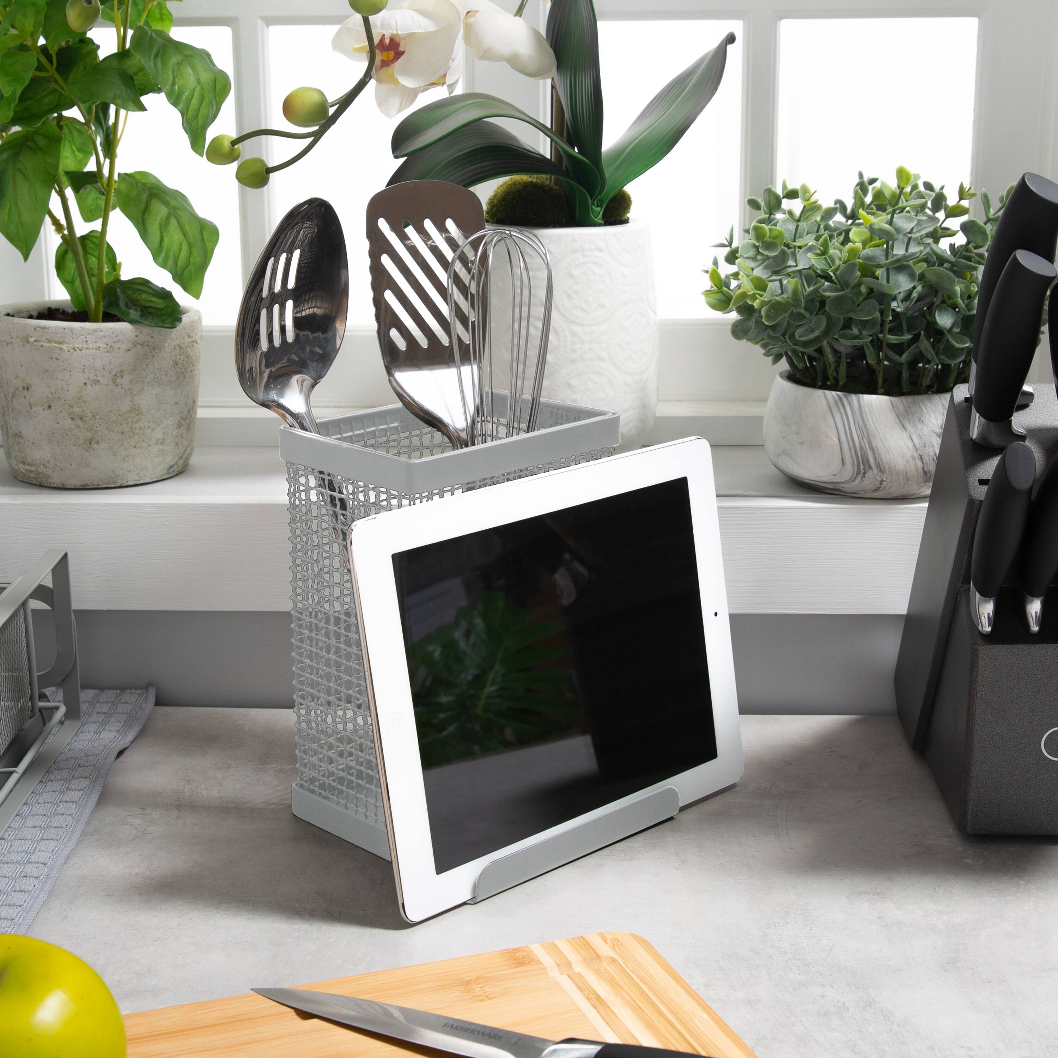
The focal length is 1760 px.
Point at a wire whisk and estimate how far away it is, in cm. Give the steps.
Location: (507, 316)
Edge pixels: (498, 439), (500, 227)
Apparent span = sqrt((500 - 498)^2 + (439 - 227)^2) = 212 px
Real span ≈ 11.7 cm
Distance from the camera = focal length * real span / apparent span = 1760 * 11.7 / 212 = 97.1 cm
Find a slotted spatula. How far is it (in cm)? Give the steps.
Location: (422, 296)
Edge pixels: (414, 180), (454, 447)
Apparent span = sqrt((454 - 414)^2 + (447 - 180)^2) = 270 px
Real span ≈ 14.2 cm
Distance from the camera = focal length * real span / apparent span = 1760 * 14.2 / 270 = 92.6 cm
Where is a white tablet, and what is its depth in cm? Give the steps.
Location: (544, 658)
Edge pixels: (396, 874), (700, 442)
Apparent span = sqrt((700 - 396)^2 + (874 - 442)^2) = 528 px
Real span ≈ 26.6 cm
Distance from the camera = focal length * real span / apparent span = 1760 * 26.6 / 528 = 88.7 cm
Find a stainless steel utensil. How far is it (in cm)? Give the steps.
Location: (295, 326)
Edge pixels: (295, 205), (346, 567)
Apparent span = sqrt((346 - 295)^2 + (567 - 205)^2) = 366 px
Real span ≈ 19.5 cm
Distance from the camera = focal length * real span / apparent span = 1760 * 19.5 / 366 = 93.8 cm
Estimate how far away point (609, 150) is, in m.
1.05
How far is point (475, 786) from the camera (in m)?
0.87
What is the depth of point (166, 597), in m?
1.07
